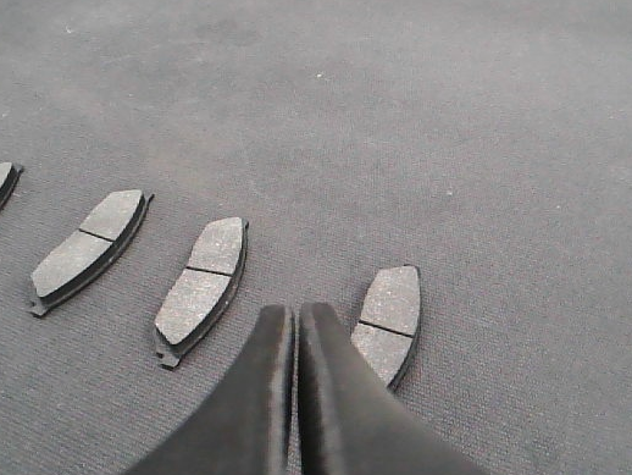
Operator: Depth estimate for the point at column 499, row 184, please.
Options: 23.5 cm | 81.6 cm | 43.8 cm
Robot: 43.8 cm
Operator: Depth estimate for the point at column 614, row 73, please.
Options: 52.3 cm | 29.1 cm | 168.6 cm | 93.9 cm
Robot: 52.3 cm
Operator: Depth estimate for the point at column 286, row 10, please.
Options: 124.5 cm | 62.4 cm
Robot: 62.4 cm
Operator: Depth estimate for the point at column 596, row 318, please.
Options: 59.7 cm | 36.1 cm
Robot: 36.1 cm
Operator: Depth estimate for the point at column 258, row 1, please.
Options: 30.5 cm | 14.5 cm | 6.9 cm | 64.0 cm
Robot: 64.0 cm
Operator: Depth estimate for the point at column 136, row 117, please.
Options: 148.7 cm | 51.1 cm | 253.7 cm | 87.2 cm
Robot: 51.1 cm
